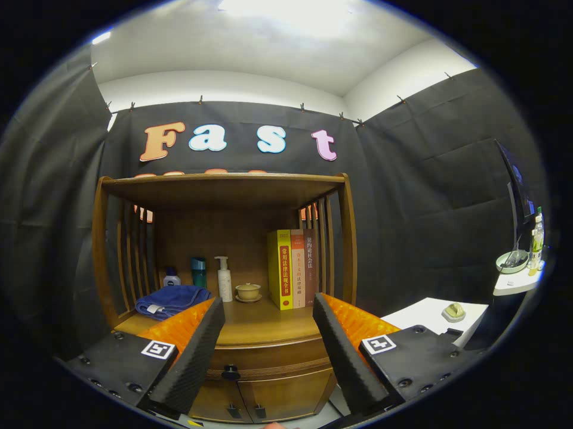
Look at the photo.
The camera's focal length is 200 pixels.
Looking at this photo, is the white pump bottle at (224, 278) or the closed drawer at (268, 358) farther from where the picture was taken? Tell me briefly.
The white pump bottle is the more distant one.
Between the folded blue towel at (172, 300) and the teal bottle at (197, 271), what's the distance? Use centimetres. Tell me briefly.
They're about 20.5 cm apart.
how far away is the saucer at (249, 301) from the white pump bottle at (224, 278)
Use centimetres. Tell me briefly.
Just about 13.8 cm.
